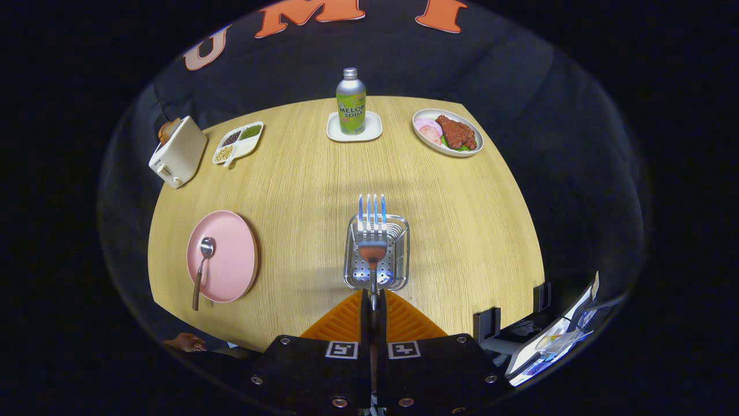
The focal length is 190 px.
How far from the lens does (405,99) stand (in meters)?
0.532

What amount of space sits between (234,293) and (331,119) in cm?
53.2

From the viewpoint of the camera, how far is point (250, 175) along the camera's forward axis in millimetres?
380

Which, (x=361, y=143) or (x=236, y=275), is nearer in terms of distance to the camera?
(x=236, y=275)

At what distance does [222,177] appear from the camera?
14.81 inches

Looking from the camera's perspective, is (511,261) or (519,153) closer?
(511,261)

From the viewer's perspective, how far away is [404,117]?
1.557ft

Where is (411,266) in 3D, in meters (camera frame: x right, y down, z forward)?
(0.063, 0.100, 0.310)

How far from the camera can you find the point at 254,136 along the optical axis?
0.421 metres

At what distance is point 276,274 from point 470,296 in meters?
0.356

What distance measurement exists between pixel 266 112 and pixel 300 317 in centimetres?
72.8

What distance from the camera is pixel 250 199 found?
353mm

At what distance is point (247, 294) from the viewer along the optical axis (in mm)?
270

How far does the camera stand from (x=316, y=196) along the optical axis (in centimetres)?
35.9

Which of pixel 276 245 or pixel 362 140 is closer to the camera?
pixel 276 245

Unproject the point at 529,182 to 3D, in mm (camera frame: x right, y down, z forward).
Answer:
(570, -139, 517)

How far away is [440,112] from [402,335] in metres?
0.600

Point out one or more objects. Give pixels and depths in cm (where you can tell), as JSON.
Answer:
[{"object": "wire cutlery holder", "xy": [398, 262]}, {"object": "white toaster", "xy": [177, 151]}, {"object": "fork", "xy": [372, 231]}, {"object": "pink plate", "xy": [231, 254], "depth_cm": 28.8}, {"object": "spoon", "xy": [207, 247]}, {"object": "soda bottle", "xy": [351, 110], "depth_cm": 34.2}]
